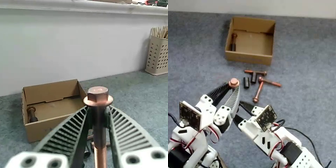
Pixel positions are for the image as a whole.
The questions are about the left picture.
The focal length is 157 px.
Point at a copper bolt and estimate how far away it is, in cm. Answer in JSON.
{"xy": [98, 100], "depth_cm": 11.7}
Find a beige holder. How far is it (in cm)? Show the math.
Pixel: (164, 52)
Endpoints: (161, 74), (167, 39)
Span in the image = √((167 − 161)² + (74 − 39)²) = 36 px
True span ≈ 15.4 cm
Distance from the camera = focal length × true span / span in the image = 157 × 15.4 / 36 = 67.2 cm
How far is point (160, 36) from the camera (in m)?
0.656
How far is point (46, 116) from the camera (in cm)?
40.3
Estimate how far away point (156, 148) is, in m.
0.079
